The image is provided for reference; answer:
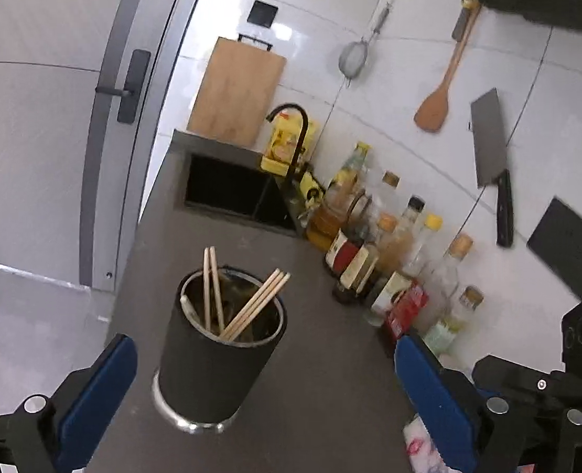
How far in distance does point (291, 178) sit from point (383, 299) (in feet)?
2.159

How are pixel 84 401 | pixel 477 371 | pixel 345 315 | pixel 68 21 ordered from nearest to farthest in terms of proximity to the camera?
pixel 84 401
pixel 477 371
pixel 345 315
pixel 68 21

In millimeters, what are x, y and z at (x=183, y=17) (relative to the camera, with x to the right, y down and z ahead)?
(-352, -760, 883)

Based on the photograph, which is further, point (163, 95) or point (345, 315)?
point (163, 95)

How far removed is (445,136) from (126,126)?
3.486 feet

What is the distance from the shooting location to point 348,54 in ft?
3.188

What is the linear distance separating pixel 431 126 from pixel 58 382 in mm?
1534

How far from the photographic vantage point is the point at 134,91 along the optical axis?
0.985 metres

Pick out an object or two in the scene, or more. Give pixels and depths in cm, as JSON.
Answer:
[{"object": "grey counter", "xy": [320, 421], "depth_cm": 39.3}, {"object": "cleaver", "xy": [495, 159], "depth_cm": 47.2}, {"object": "black cylindrical utensil holder", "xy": [215, 358], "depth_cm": 25.5}, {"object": "cutting board", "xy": [238, 90], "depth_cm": 105.3}, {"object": "black sink", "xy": [236, 190], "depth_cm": 118.0}]

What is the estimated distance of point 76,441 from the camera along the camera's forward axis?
5.6 cm

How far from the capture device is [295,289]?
2.089 feet

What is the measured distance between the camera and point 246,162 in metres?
1.178

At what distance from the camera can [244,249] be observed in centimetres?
68.7

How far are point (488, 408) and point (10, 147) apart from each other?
155.5 cm

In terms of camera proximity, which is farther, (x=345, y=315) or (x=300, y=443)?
(x=345, y=315)

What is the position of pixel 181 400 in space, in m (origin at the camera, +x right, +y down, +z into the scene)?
(-0.114, 0.174, 0.298)

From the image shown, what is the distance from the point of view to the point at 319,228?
32.34 inches

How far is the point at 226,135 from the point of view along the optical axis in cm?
113.2
